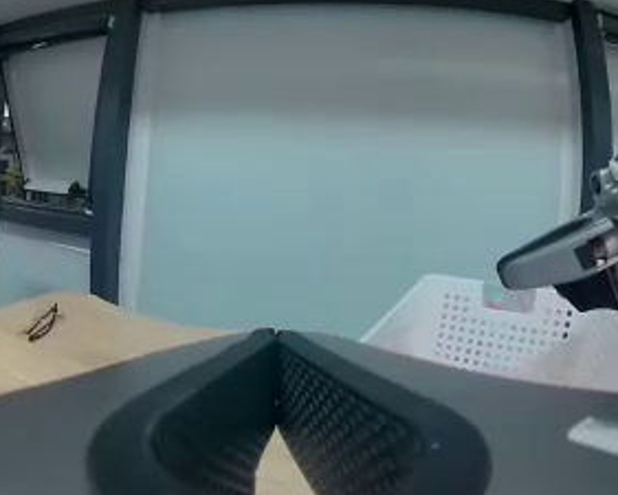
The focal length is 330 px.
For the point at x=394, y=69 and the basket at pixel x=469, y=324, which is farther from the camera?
the point at x=394, y=69
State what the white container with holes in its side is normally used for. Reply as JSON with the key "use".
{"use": "holding or storing items"}
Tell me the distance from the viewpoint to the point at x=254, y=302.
1187 mm
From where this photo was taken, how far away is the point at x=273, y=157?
1091 mm
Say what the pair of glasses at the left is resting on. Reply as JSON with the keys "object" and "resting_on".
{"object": "glasses", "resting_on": "wooden tabletop"}
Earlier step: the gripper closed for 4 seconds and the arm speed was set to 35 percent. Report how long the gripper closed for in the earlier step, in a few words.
4 seconds
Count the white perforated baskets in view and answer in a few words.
One basket
